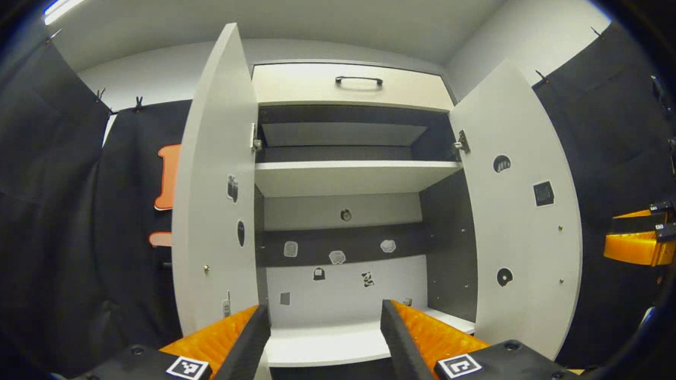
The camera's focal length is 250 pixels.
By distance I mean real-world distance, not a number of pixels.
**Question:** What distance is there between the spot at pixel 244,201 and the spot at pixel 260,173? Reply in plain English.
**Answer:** The distance separating the spot at pixel 244,201 and the spot at pixel 260,173 is roughly 0.133 m.

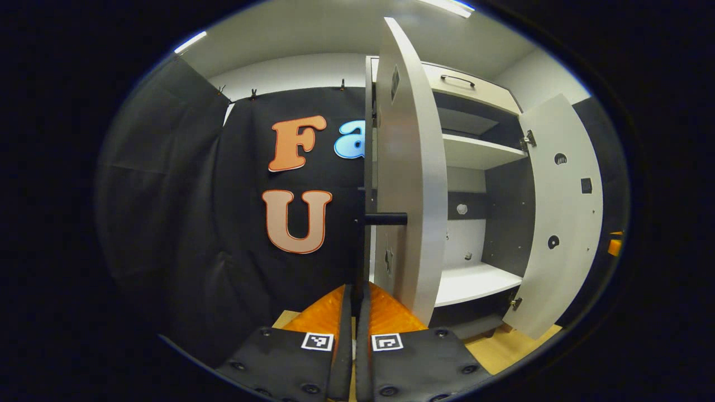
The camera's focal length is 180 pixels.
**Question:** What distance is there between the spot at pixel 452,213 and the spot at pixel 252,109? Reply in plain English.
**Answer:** The distance separating the spot at pixel 452,213 and the spot at pixel 252,109 is roughly 1.187 m.

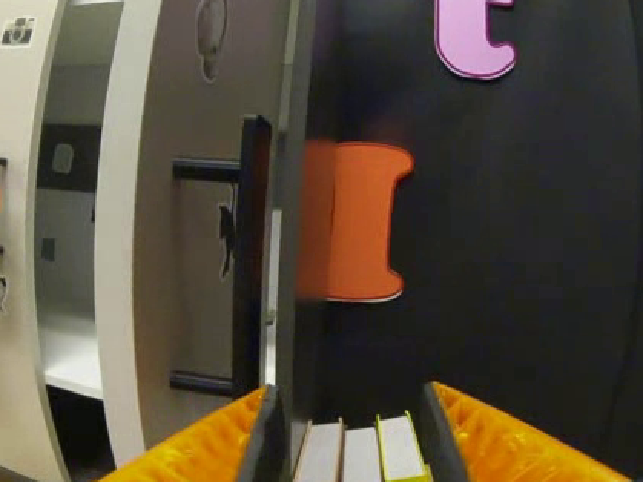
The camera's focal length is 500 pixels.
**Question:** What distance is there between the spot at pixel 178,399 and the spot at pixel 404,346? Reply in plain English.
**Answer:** The distance separating the spot at pixel 178,399 and the spot at pixel 404,346 is roughly 0.732 m.

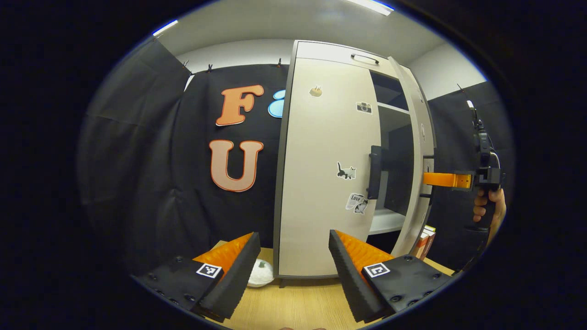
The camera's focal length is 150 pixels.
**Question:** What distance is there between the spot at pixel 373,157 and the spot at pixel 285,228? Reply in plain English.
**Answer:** The distance separating the spot at pixel 373,157 and the spot at pixel 285,228 is roughly 0.299 m.

